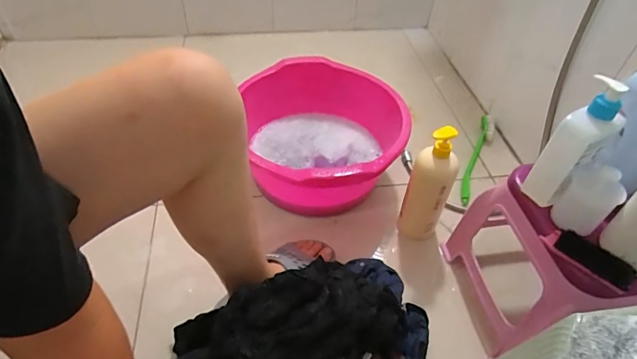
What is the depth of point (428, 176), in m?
0.785
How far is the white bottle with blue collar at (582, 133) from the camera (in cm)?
55.6
